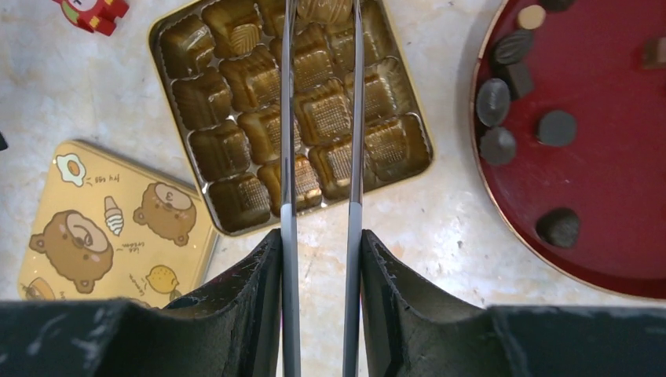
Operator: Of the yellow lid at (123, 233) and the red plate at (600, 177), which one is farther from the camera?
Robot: The yellow lid
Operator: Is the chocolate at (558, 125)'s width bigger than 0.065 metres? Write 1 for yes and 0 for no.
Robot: 0
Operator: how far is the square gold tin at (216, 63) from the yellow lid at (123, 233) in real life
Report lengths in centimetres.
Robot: 19.0 centimetres
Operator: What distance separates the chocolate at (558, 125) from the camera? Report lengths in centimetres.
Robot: 26.4 centimetres
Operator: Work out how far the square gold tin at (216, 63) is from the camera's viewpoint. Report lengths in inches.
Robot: 10.9 inches
